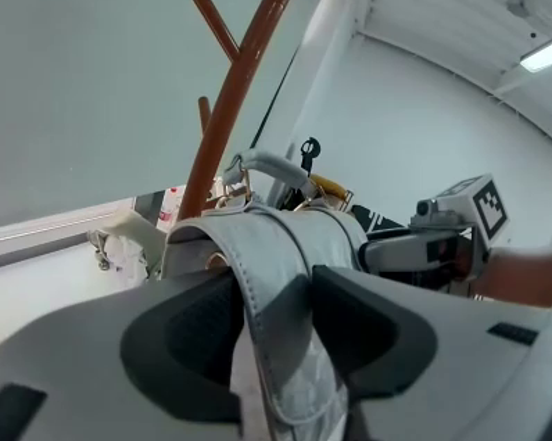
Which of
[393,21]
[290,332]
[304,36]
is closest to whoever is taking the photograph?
[290,332]

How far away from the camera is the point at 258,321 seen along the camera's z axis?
3.71 inches

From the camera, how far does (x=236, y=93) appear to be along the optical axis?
21.3 cm

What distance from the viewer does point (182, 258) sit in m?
0.121

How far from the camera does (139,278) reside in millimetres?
678

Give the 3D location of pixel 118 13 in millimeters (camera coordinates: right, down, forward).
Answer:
(-408, -488, 277)

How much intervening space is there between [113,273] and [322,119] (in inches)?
96.98

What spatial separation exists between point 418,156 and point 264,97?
1979 mm

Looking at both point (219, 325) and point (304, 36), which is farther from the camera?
point (304, 36)

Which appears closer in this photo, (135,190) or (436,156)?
(135,190)

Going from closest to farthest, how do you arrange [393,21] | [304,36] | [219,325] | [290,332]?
[219,325]
[290,332]
[304,36]
[393,21]

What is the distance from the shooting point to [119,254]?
668 millimetres

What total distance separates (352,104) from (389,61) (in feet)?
2.498

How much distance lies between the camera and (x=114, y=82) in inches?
16.03

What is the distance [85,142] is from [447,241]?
2.569ft

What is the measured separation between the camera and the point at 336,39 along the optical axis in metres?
1.350

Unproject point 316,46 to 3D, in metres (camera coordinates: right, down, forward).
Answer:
(0.340, -1.355, 1.265)

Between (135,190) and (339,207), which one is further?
(339,207)

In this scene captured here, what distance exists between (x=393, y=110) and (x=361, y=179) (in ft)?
3.084

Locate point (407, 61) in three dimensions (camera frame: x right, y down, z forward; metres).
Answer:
(1.670, -1.859, 1.837)

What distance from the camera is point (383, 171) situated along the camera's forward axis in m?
2.293

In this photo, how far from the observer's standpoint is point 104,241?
662 millimetres

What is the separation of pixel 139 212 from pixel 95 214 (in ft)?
0.715
